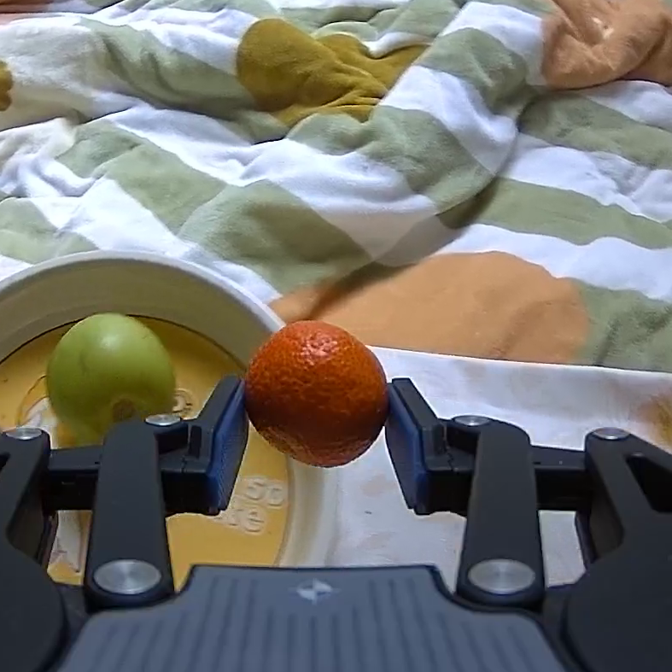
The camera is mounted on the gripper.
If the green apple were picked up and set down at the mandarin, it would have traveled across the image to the right.
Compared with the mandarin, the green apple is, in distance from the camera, farther.
